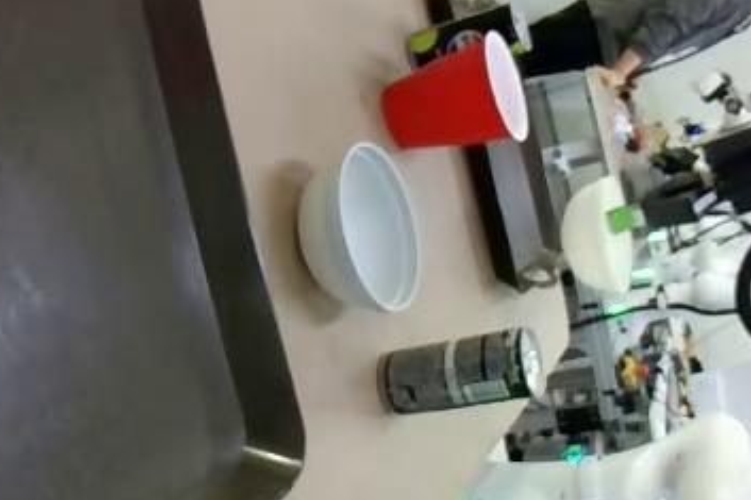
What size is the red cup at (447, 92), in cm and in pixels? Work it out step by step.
Real span ≈ 11.5 cm
Edge pixels: (384, 100), (522, 84)
Span in the image = √((522 - 384)² + (100 - 84)²) = 139 px
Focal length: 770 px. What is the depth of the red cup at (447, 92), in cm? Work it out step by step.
Distance from the camera = focal length · real span / span in the image = 770 · 11.5 / 139 = 63.7 cm
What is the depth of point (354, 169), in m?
0.508
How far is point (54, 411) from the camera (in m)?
0.313
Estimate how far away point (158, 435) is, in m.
0.368
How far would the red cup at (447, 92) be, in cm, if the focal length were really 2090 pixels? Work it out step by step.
Distance from the camera = focal length · real span / span in the image = 2090 · 11.5 / 139 = 172.9 cm
